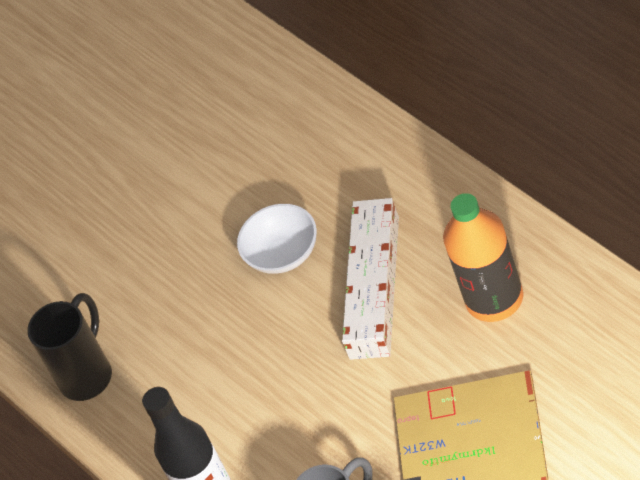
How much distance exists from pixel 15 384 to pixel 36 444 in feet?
2.373

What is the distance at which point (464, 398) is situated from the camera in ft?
9.202

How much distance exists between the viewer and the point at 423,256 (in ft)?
9.683

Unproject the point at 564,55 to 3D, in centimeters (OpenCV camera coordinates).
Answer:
(37.7, -28.5, 388.6)

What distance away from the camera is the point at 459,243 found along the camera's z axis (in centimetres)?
277.3

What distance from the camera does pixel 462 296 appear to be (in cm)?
287.1

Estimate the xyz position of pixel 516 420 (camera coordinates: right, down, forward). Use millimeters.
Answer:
(216, 199, 2772)

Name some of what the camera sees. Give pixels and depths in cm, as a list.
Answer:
- box [370,279]: 290.0 cm
- bottle [181,441]: 267.5 cm

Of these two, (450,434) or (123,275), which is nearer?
(450,434)

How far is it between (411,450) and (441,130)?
1151mm

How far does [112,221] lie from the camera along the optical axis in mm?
3095

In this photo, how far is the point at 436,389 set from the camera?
2.821 metres

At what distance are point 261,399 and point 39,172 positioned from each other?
1.586ft

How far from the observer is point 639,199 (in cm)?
369.3

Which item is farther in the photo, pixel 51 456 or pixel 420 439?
pixel 51 456

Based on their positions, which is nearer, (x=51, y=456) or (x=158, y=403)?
(x=158, y=403)

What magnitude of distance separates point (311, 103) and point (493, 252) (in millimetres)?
446

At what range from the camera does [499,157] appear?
12.467ft
